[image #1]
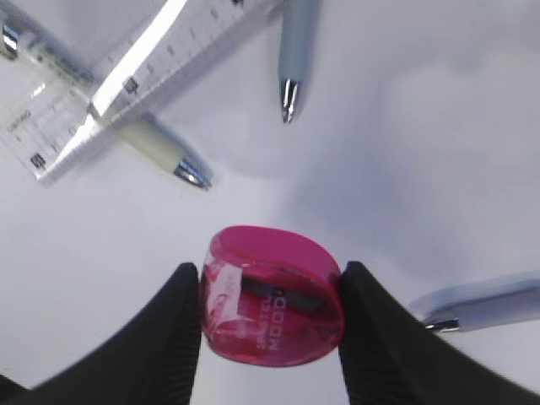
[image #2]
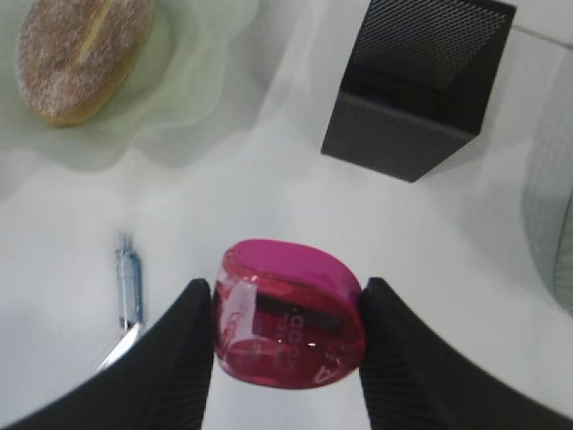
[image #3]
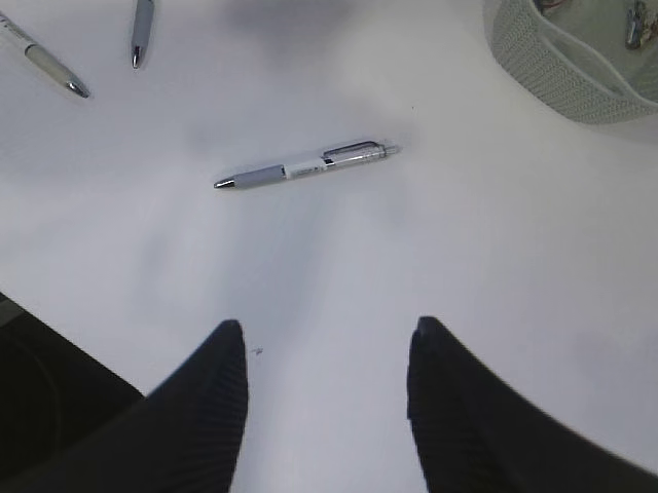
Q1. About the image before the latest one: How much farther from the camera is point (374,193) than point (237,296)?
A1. That's about 0.21 m.

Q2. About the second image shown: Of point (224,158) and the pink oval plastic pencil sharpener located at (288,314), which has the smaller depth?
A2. The pink oval plastic pencil sharpener located at (288,314) is closer to the camera.

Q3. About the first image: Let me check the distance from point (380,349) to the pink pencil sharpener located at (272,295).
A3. The distance is about 0.03 m.

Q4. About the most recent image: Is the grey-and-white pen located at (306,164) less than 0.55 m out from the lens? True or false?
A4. True

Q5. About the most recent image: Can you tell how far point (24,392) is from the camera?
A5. It's roughly 0.43 m from the lens.

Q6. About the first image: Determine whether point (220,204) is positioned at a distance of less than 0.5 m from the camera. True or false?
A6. True

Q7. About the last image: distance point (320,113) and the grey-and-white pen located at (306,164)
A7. Somewhere around 0.05 m.

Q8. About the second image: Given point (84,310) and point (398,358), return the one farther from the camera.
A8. That's point (84,310).

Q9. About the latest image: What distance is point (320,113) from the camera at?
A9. Maybe 0.41 m.

